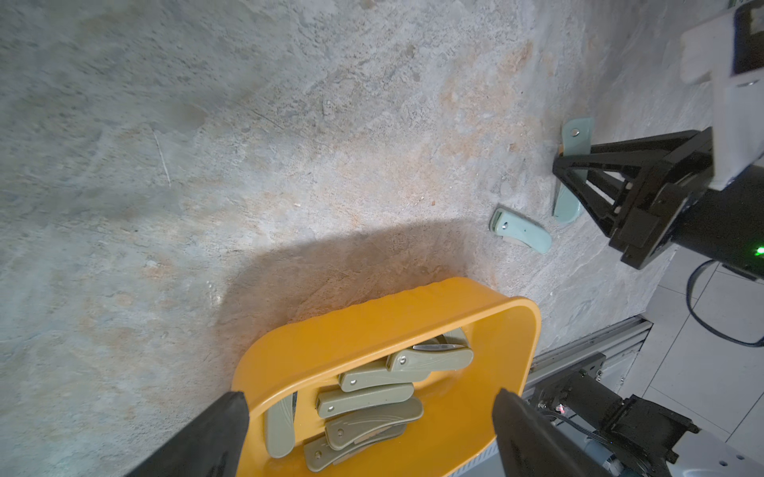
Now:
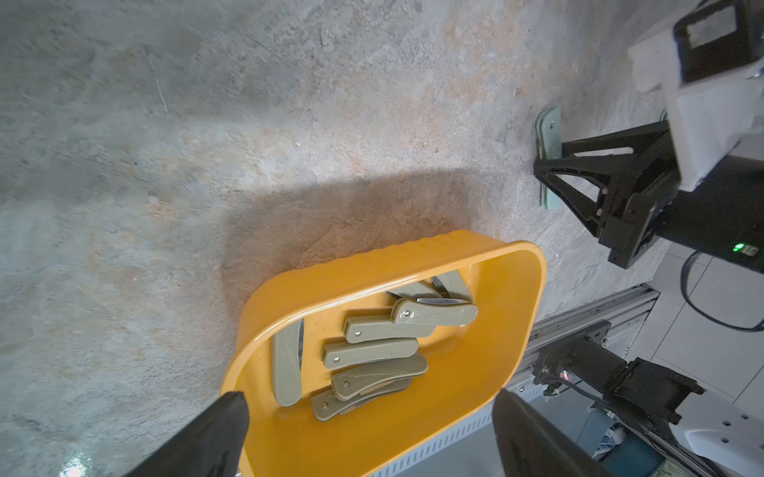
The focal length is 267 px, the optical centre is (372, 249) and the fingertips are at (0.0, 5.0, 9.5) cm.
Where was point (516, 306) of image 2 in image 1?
[512, 353]
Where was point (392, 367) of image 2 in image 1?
[387, 413]
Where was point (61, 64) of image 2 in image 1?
[67, 143]
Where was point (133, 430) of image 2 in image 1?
out of view
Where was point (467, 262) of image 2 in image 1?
[465, 321]
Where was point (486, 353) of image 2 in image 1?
[482, 397]
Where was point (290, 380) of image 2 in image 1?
[283, 432]
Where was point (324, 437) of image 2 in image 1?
out of view
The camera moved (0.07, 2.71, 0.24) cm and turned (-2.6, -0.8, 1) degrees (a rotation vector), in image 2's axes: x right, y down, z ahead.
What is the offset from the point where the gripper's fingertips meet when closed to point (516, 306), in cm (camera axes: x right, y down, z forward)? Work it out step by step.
Match in image 1: (512, 353)
Lens distortion: small, but non-square pixels can throw off triangulation
Depth by eye ≈ 24.1 cm
Right of the camera ≈ 13.1 cm
Down from the camera ≈ 4.8 cm
From the fingertips = (right, down, depth) - fingertips = (13.1, 4.8, 24.1) - (0.0, 5.0, 9.5) = (13.1, -0.2, 14.6) cm
If I closed now, would that point be between the fingertips? no
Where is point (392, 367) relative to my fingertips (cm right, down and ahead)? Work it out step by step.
Match in image 1: (387, 413)
Lens distortion: small, but non-square pixels can throw off triangulation
Depth by eye ≈ 25.0 cm
Right of the camera ≈ 1.9 cm
Down from the camera ≈ 10.3 cm
From the fingertips = (right, down, depth) - fingertips = (1.9, 10.3, 25.0) - (0.0, 5.0, 9.5) = (1.9, 5.3, 15.5) cm
If I closed now, would that point be between the fingertips? no
